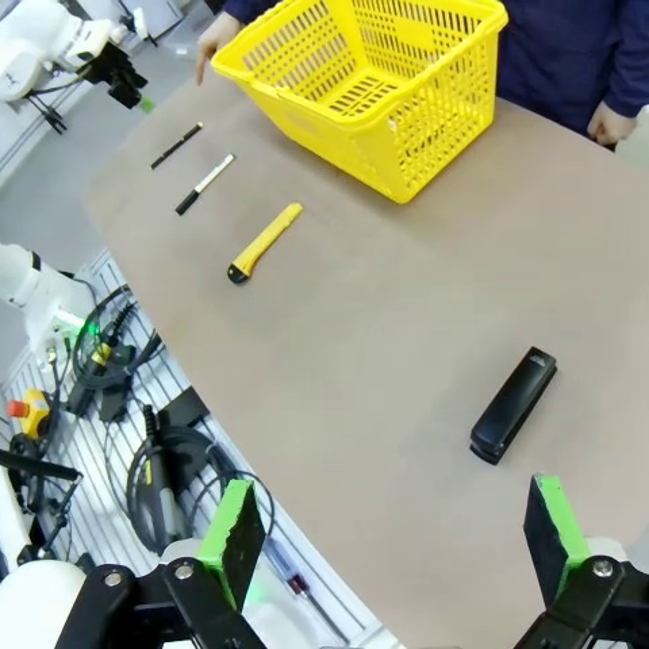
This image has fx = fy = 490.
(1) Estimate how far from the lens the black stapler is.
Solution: Around 0.438 m
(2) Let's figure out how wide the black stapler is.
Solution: Around 0.034 m
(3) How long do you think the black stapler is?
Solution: Around 0.115 m
